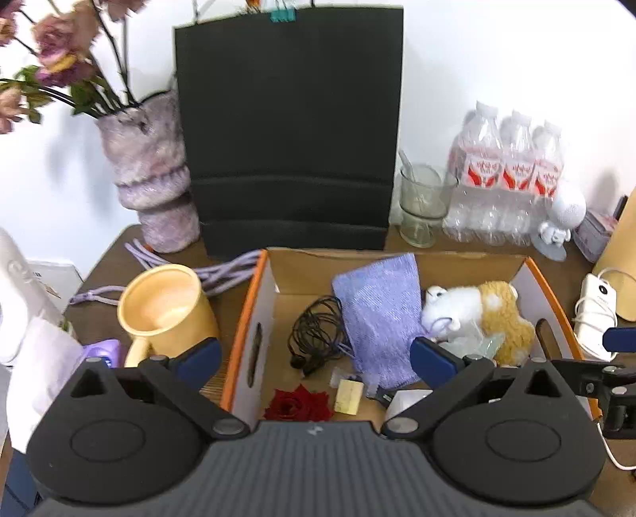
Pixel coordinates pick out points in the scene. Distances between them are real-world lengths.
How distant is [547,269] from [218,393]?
0.525m

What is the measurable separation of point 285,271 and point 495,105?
36.1cm

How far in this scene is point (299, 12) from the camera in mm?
217

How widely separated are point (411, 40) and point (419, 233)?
285 millimetres

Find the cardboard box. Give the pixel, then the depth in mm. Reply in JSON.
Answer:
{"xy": [243, 318], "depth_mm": 254}

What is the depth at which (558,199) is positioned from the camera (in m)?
0.366

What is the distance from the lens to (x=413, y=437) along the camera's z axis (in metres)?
0.053

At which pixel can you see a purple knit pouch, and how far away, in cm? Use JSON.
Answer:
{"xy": [378, 314], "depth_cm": 30.6}

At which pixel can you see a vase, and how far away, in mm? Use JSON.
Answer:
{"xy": [151, 175], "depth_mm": 340}

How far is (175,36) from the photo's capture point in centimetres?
23.0

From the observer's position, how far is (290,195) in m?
0.357

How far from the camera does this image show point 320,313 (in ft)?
1.089

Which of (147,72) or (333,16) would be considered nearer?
(333,16)

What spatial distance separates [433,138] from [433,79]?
9.2 centimetres

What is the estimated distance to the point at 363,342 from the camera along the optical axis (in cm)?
29.3

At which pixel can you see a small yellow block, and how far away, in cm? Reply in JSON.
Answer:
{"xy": [349, 391], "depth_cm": 25.5}

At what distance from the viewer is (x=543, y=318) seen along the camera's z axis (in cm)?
26.9

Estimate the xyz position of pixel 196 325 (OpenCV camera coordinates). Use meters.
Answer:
(-0.117, 0.056, 0.268)

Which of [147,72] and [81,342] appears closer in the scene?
[81,342]

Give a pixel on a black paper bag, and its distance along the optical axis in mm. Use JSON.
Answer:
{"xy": [290, 131], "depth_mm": 303}

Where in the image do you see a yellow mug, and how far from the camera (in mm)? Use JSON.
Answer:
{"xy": [167, 310], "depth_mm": 318}

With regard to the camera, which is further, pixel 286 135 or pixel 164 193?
pixel 164 193

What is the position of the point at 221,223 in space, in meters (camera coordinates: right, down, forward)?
(-0.130, -0.060, 0.388)
